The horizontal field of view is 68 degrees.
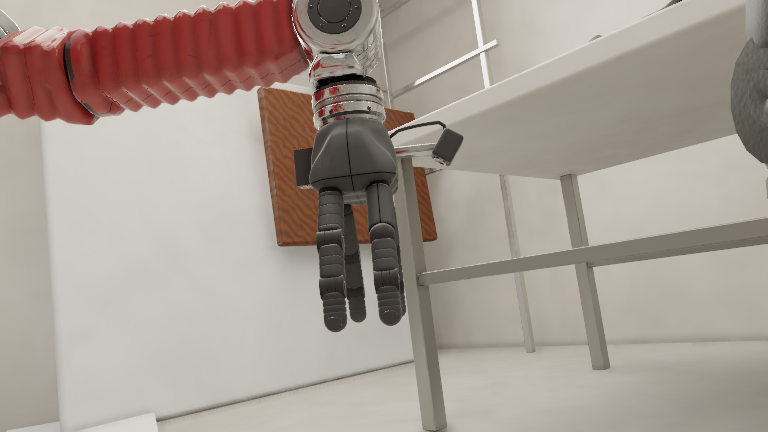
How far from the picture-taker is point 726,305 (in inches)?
85.98

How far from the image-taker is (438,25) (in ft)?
10.836

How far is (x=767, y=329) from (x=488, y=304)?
1.267m

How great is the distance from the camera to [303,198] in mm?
2473

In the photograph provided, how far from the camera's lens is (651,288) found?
2.393m

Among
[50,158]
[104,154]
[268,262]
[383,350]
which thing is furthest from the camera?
[383,350]

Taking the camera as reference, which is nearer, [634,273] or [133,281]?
[133,281]

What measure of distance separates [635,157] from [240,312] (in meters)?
1.553

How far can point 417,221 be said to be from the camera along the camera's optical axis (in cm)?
141.8

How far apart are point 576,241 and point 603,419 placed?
808mm

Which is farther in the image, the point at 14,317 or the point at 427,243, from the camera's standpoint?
the point at 427,243

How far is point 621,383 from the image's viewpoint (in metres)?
1.625

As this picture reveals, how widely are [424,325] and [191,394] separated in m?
1.094

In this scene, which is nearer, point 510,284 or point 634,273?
point 634,273

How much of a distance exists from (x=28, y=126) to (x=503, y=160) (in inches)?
73.21

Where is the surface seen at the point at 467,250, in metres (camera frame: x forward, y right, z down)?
(3.131, 0.460, 0.190)

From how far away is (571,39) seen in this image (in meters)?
2.675

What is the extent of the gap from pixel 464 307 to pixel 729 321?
131.0 centimetres

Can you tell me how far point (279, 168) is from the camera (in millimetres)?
2431

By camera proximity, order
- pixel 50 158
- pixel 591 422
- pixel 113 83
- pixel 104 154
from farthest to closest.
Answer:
pixel 104 154, pixel 50 158, pixel 591 422, pixel 113 83

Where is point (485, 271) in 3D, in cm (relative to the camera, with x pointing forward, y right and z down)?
(123.2, 22.0, 12.0)

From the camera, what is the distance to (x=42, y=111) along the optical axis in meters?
0.468

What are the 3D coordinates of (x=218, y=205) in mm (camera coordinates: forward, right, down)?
(2348, -684, -43)
